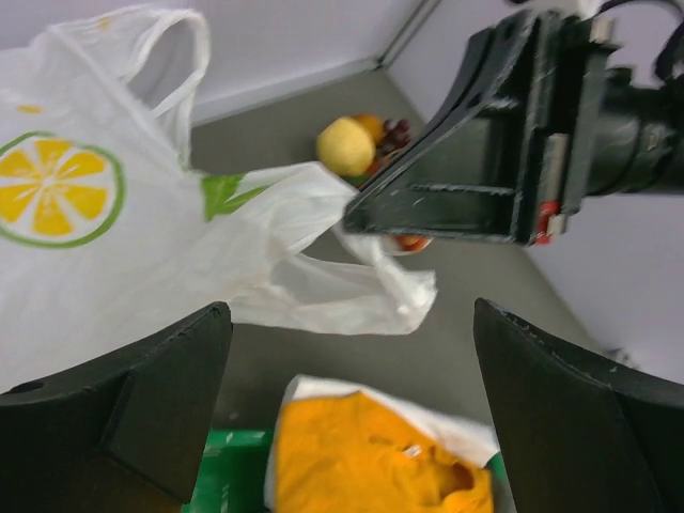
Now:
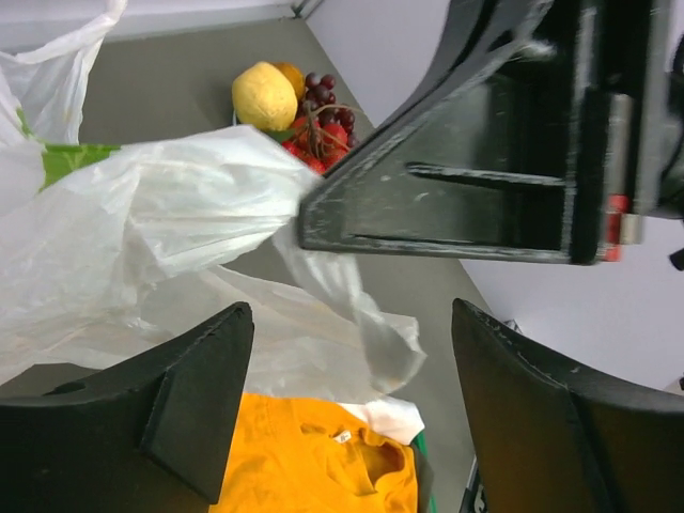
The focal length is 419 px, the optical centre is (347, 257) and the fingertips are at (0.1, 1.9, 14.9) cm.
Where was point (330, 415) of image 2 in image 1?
[399, 429]
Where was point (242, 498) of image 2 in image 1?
[313, 492]
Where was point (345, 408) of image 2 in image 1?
[414, 423]
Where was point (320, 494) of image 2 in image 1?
[383, 498]
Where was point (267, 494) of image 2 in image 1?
[335, 491]
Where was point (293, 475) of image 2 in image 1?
[359, 478]
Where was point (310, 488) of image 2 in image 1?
[374, 492]
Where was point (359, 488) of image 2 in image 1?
[424, 499]
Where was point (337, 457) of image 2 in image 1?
[404, 469]
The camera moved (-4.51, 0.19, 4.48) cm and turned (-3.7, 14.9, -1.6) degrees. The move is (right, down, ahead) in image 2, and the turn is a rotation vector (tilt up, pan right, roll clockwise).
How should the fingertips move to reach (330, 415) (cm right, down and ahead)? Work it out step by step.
In image 1: (399, 429)
Lens distortion: small
Corrected for the turn = (399, 429) rotated by (3.7, -14.9, 1.6) degrees = (285, 398)
Parallax in x = 285 - 330 = -45 px
Pixels from centre = 285 - 347 = -62 px
Depth = (focal length * move right - pixels from centre * move ahead) / parallax = (419 * (-4.51) - (-62) * 4.48) / (-45) = (-1889.69 - (-277.76)) / (-45) = -1611.93 / (-45) = 35.8 cm
Right of the camera = (x - centre x) * depth / focal length = (330 - 347) * 35.8 / 419 = -1.5 cm
Down from the camera = (y - centre y) * depth / focal length = (415 - 257) * 35.8 / 419 = 13.5 cm
From the fingertips = (right, down, depth) - fingertips = (-1.5, 13.5, 35.8) - (0.1, 1.9, 14.9) = (-1.6, 11.6, 20.9) cm
Between the fingers? no
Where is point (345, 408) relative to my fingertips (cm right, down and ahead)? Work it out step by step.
In image 1: (414, 423)
Lens distortion: small
Corrected for the turn = (414, 423) rotated by (3.7, -14.9, 1.6) degrees = (300, 392)
Parallax in x = 300 - 345 = -45 px
Pixels from centre = 300 - 347 = -47 px
Depth = (focal length * move right - pixels from centre * move ahead) / parallax = (419 * (-4.51) - (-47) * 4.48) / (-45) = (-1889.69 - (-210.56)) / (-45) = -1679.13 / (-45) = 37.3 cm
Right of the camera ≈ -0.2 cm
Down from the camera ≈ 13.6 cm
From the fingertips = (right, down, depth) - fingertips = (-0.2, 13.6, 37.3) - (0.1, 1.9, 14.9) = (-0.3, 11.7, 22.4) cm
Between the fingers? no
